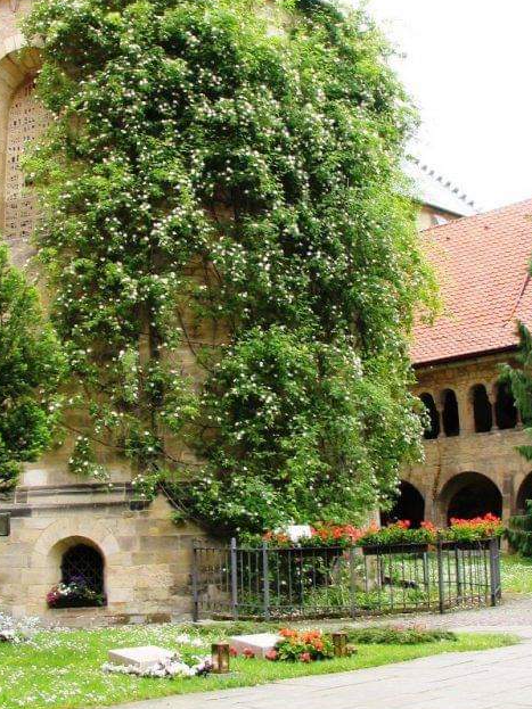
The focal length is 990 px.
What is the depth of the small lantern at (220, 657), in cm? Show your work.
Edge pixels: (220, 641), (220, 674)
Actual size ≈ 25.4 cm
Apparent size = 674 − 641 = 33 px
Depth = focal length × actual size ÷ apparent size = 990 × 25.4 ÷ 33 = 762.0 cm
